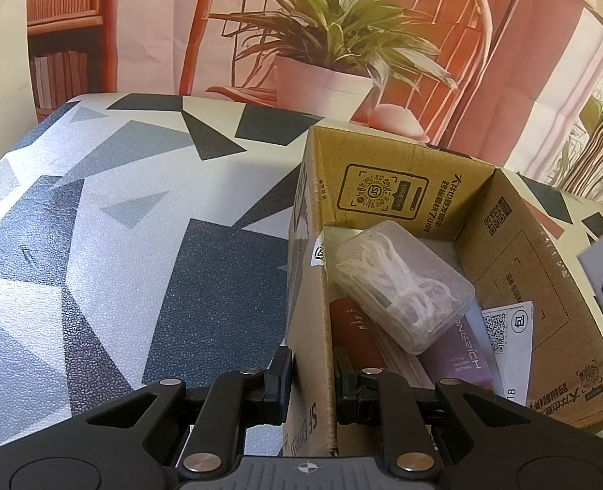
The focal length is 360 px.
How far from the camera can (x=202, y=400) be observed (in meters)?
0.084

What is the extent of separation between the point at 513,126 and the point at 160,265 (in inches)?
20.25

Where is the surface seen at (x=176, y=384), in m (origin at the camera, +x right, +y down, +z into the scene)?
(-0.033, 0.037, 0.085)

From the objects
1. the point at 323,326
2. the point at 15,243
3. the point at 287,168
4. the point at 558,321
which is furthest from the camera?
the point at 287,168

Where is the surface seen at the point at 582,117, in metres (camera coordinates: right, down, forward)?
(0.445, -0.211, 0.408)

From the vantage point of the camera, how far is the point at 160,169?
318 mm

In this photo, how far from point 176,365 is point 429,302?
0.479 feet

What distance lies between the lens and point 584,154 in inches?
17.72

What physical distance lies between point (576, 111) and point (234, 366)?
1.926 ft

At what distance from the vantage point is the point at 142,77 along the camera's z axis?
44.4cm

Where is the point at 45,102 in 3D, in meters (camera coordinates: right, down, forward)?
(-0.441, -0.251, 0.459)

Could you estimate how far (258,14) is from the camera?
1.272 feet

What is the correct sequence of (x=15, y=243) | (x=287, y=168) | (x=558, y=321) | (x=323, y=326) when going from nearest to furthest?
(x=323, y=326) → (x=558, y=321) → (x=15, y=243) → (x=287, y=168)

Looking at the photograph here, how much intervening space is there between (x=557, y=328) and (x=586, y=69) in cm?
46.0

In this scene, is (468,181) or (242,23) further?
(242,23)

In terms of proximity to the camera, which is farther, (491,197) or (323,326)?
(491,197)

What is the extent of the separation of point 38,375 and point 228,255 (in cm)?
15.8

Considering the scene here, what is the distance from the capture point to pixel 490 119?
0.454m

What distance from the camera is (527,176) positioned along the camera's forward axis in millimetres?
506

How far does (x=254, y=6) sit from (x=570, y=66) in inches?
17.84

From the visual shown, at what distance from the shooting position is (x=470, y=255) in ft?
0.864

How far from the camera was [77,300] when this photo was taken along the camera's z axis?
201 mm
